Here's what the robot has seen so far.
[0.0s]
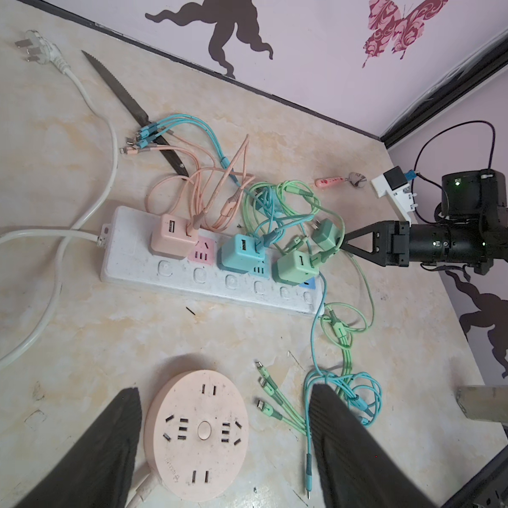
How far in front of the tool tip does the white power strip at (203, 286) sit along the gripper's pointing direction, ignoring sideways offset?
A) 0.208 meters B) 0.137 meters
A)
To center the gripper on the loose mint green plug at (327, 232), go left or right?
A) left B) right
B)
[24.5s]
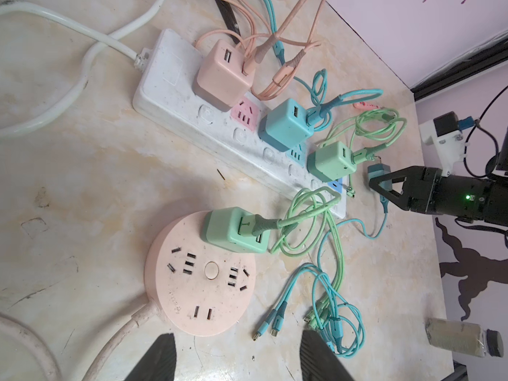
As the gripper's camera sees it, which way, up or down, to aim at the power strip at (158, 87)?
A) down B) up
B)
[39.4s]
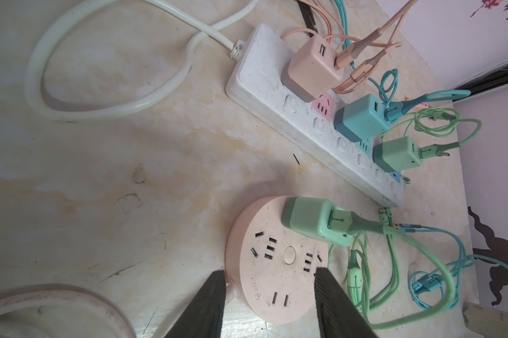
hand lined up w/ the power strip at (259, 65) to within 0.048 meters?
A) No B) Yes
A)
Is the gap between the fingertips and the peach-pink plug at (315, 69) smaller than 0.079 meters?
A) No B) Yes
A)
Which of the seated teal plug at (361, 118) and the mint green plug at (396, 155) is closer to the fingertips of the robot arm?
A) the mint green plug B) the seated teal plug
B)
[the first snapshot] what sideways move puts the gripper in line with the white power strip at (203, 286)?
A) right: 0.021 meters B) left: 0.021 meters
B)
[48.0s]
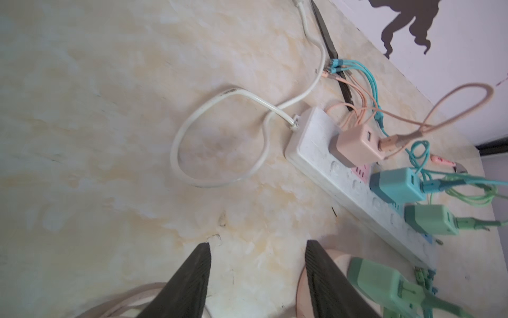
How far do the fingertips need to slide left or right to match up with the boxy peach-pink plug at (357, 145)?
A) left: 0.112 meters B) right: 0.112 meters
B)
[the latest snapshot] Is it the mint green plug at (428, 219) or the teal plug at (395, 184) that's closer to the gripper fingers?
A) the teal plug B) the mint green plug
A)
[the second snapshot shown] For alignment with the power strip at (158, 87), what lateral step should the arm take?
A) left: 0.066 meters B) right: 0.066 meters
A)
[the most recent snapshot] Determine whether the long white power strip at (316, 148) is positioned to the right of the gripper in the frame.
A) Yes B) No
A)
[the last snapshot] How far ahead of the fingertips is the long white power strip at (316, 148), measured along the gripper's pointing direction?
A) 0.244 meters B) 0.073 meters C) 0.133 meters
C)
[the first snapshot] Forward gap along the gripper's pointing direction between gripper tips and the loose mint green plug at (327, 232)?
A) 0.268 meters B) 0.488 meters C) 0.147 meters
A)
